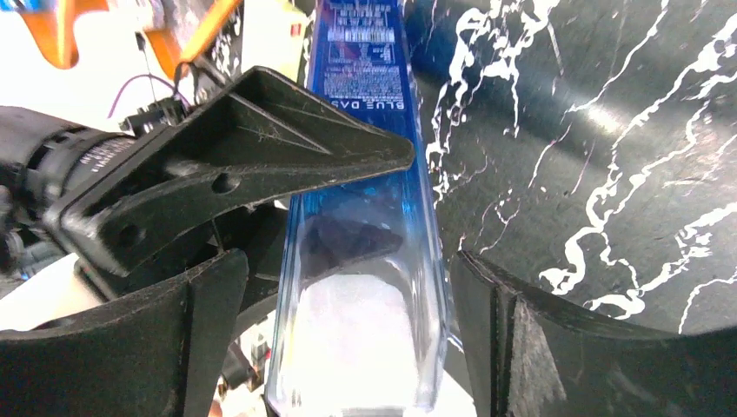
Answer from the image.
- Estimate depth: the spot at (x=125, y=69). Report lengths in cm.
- about 69.3 centimeters
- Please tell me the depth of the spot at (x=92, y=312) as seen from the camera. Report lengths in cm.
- about 8.6 centimeters
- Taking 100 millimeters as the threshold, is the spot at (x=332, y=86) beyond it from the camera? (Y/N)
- Y
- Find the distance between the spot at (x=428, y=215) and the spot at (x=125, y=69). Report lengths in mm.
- about 766 millimeters
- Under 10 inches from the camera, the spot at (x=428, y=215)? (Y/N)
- Y
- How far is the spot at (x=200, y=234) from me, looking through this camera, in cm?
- about 16.7 centimeters
